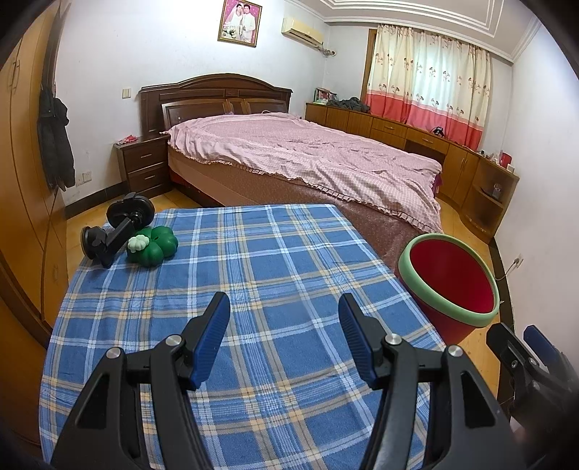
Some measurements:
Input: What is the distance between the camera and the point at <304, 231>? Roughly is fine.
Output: 17 inches
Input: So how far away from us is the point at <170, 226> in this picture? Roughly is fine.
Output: 16 inches
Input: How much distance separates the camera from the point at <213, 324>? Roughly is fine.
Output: 4 inches
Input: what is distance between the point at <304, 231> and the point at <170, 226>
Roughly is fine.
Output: 11 inches
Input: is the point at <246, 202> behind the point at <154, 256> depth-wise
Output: Yes
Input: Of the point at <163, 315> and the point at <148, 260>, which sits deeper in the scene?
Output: The point at <148, 260>
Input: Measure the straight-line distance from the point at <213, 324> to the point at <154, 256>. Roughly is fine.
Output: 11 inches
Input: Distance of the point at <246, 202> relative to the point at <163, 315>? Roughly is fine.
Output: 39 inches
